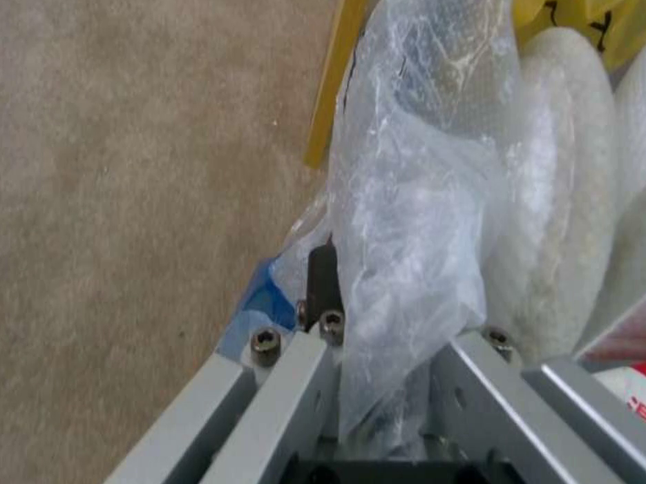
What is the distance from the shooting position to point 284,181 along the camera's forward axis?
0.534 metres

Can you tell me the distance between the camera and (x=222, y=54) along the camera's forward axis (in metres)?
0.619

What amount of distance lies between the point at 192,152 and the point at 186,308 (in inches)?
7.61

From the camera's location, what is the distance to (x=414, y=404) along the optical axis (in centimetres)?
9.7

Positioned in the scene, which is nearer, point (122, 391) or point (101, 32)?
point (122, 391)

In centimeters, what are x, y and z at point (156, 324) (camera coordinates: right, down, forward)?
(-19.9, 7.4, 40.2)

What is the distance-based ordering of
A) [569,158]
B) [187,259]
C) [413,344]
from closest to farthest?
[413,344] → [569,158] → [187,259]

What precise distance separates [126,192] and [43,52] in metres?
0.251

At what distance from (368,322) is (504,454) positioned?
0.039 meters

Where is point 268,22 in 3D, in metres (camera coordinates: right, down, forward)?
(-0.113, -0.340, 0.694)

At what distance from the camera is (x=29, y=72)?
50.7 centimetres

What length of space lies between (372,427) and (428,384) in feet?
0.063

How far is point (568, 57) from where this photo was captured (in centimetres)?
12.6

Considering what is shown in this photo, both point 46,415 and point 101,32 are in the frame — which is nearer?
point 46,415

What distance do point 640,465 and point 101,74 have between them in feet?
2.199

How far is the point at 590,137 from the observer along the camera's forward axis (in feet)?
0.370

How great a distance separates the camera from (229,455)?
0.062 meters

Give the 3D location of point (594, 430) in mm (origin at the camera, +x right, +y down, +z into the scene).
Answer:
(56, 29, 69)

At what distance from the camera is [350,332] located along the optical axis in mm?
95

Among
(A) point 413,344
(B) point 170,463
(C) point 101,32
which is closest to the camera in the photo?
(B) point 170,463

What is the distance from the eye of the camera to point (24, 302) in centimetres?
38.1

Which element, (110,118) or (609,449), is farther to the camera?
(110,118)

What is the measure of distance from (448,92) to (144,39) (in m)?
0.634
